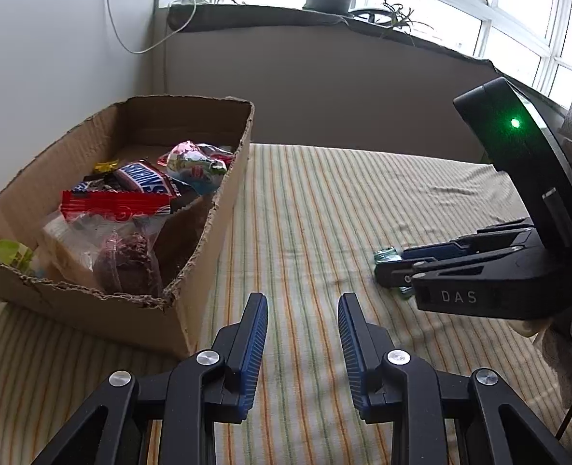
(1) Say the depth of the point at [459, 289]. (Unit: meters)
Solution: Close to 0.114 meters.
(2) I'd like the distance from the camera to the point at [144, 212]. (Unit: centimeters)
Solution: 12.1 centimeters from the camera.
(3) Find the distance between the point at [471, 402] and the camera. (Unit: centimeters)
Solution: That's 5.7 centimeters.
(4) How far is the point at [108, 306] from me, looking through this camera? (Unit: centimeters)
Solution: Looks like 10.5 centimeters.
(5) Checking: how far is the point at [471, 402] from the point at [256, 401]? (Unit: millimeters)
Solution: 108 millimeters
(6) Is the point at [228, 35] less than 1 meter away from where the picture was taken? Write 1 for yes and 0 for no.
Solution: 1
